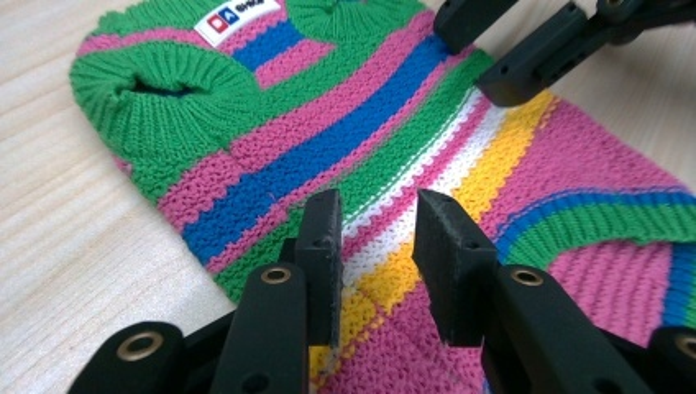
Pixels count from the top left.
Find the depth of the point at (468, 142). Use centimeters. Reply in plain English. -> The distance from the camera to the point at (468, 142) is 15.0 centimeters.
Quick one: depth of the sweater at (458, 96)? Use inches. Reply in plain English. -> From the viewpoint of this photo, the sweater at (458, 96) is 6.3 inches away.
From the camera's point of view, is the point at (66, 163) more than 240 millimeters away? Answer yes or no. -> No.
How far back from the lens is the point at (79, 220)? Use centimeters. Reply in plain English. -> Along the camera's viewing axis, the point at (79, 220) is 11.9 centimeters out.
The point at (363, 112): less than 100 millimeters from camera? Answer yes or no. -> No.
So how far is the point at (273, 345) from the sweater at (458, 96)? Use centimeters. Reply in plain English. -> As the crow flies, the point at (273, 345) to the sweater at (458, 96) is 14.1 centimeters.
